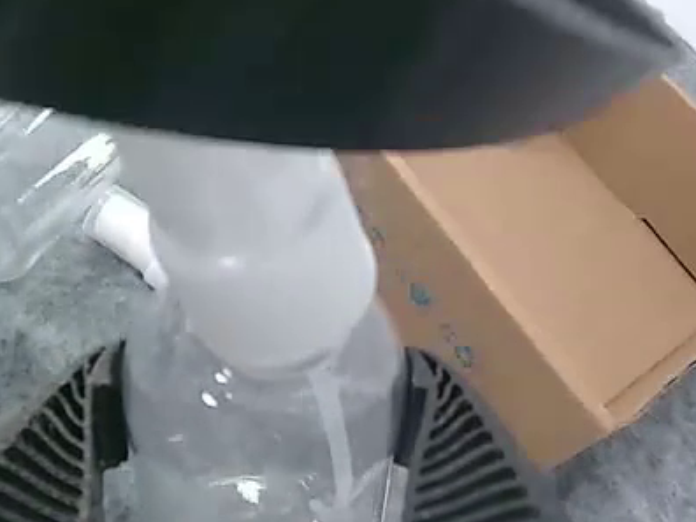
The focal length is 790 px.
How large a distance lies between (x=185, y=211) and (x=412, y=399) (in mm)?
59

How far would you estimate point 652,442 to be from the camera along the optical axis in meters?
0.297

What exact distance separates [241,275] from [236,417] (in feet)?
0.111

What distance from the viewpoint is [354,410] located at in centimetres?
11.6

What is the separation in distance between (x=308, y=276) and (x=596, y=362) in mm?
239

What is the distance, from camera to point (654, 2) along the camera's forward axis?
1.577 feet

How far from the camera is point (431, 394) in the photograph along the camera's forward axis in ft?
0.388

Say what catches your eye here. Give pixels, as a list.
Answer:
- clear bottle [241,496]

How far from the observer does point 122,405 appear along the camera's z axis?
119 mm

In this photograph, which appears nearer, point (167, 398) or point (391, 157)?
point (167, 398)

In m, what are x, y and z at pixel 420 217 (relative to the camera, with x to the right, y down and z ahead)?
(0.022, -0.013, 0.236)

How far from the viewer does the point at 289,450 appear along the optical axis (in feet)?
0.381

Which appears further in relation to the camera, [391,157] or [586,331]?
[586,331]

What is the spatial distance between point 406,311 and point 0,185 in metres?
0.137

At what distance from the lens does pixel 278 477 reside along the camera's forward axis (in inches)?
4.71

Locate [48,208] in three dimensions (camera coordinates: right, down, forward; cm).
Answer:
(-9.6, -1.7, 24.9)

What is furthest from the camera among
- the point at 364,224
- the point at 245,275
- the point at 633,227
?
the point at 633,227

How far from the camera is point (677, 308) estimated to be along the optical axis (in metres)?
0.337
